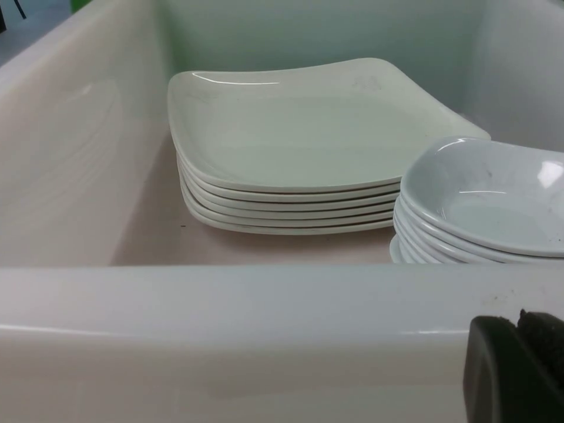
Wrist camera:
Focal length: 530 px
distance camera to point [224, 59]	0.58 m.
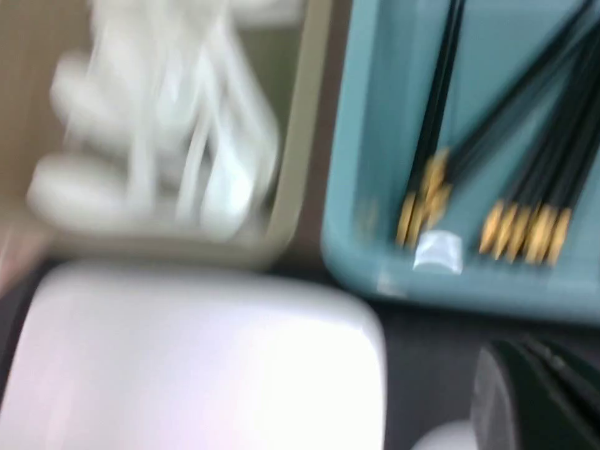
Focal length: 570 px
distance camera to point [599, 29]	0.39 m.
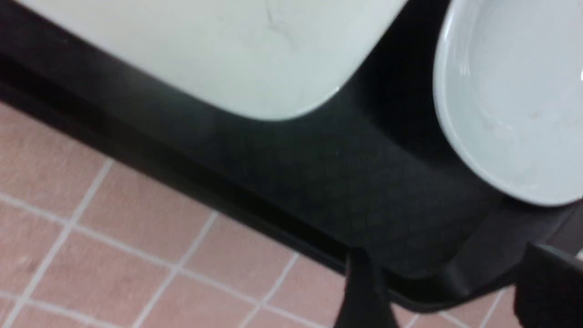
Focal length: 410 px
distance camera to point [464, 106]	0.20 m.
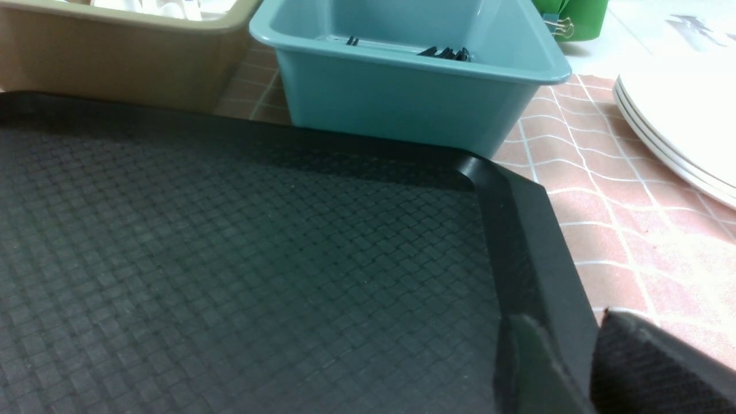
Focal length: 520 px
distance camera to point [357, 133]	0.43 m.
